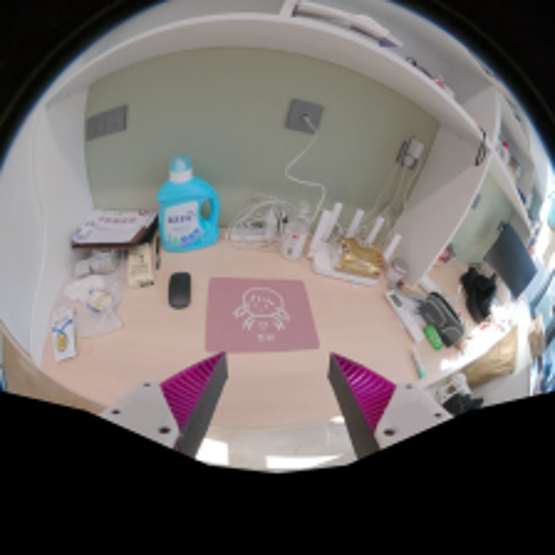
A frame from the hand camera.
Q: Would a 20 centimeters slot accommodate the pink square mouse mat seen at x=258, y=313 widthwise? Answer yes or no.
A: No.
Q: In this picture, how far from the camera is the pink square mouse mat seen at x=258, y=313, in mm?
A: About 517 millimeters.
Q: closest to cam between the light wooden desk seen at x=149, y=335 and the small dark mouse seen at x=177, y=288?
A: The light wooden desk.
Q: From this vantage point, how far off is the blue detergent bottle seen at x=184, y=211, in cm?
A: About 51.2 centimeters.
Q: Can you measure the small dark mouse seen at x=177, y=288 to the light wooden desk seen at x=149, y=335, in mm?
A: About 135 millimeters.
